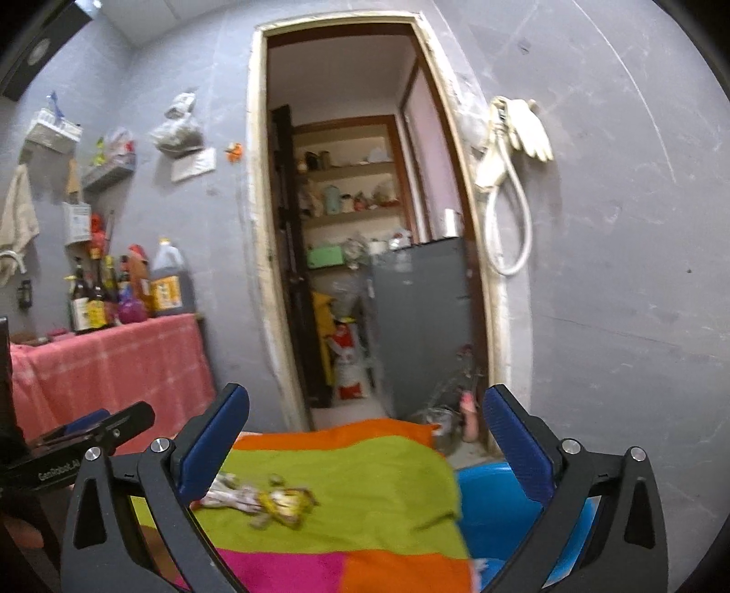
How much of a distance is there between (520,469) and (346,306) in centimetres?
177.4

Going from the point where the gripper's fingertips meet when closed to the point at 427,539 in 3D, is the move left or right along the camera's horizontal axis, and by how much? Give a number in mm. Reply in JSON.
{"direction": "right", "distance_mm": 61}

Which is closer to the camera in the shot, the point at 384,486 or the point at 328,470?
the point at 384,486

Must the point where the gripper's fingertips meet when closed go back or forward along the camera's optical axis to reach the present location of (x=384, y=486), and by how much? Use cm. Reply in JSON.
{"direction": "forward", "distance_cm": 14.1}

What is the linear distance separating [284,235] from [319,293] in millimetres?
434

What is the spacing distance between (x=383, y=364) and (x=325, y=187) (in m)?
1.473

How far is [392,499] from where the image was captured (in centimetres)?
24.4

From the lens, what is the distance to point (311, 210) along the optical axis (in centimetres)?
201.5

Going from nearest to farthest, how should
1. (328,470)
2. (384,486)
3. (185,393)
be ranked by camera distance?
(384,486), (328,470), (185,393)

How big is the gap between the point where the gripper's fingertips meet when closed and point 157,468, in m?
0.097

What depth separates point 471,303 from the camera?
48.03 inches

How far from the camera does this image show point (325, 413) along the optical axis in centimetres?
158.9

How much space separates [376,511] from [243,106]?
1.122 meters

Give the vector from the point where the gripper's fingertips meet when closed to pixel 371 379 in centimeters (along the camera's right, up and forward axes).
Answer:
(5.7, -44.9, 163.6)

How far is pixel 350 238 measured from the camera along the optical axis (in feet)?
6.792

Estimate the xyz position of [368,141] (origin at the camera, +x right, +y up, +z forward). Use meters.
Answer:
(0.057, 1.373, 2.084)

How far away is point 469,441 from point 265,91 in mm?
1634

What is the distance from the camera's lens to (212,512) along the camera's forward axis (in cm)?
24.2

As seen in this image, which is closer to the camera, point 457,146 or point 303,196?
point 457,146

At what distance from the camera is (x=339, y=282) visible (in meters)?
1.910

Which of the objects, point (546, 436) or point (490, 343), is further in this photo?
point (490, 343)

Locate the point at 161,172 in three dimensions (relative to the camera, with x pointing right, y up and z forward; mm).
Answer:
(-720, 471, 731)

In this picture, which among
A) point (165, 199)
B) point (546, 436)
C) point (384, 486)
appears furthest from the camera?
point (165, 199)

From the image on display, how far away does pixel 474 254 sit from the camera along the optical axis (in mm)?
908

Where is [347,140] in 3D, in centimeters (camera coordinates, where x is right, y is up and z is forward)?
(-12.0, 138.0, 207.7)

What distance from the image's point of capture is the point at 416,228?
199.0 cm

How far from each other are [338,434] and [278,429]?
499 mm
